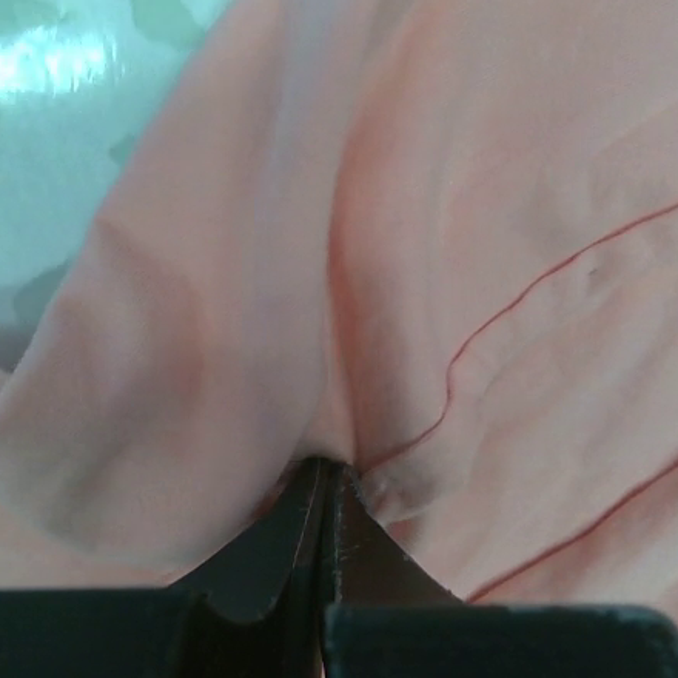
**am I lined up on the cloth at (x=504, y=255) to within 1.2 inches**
No.

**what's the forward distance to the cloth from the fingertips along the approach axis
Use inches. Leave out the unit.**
1.3

